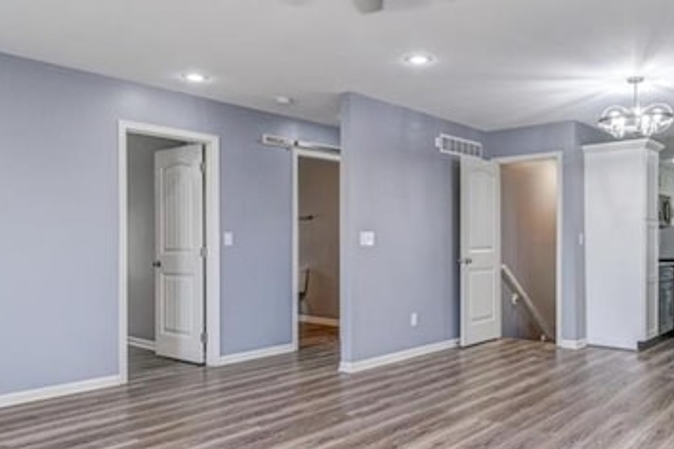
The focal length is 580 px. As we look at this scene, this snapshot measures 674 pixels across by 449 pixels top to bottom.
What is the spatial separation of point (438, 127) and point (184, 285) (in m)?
3.08

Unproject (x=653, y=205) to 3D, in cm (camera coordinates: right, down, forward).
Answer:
(348, -21, 597)

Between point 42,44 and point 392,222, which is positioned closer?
point 42,44

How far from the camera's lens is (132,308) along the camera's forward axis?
6978 millimetres

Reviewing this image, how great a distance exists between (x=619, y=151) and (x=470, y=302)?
2277mm

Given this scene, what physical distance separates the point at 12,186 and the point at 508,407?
3.89 meters

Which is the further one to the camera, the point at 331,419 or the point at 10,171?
the point at 10,171

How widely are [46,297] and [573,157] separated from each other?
16.9ft

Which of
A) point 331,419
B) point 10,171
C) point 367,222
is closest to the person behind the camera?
point 331,419

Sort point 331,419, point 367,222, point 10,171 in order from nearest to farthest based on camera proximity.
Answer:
point 331,419 → point 10,171 → point 367,222

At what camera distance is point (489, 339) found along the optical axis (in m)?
6.52

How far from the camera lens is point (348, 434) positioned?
137 inches

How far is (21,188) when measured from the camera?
4564mm

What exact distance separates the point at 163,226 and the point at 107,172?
1318 mm

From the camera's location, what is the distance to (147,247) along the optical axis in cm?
671

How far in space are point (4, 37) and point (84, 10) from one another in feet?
2.88

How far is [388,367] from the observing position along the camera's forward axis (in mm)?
5291

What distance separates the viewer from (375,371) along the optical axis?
5.15 m

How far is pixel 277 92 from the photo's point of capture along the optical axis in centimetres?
537

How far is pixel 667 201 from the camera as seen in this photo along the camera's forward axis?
7.39 metres

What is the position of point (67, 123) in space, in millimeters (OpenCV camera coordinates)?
(-2026, -761, 4812)

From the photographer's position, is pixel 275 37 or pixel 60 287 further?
pixel 60 287

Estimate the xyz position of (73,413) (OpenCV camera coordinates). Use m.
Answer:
(-1.78, 1.31, 4.18)
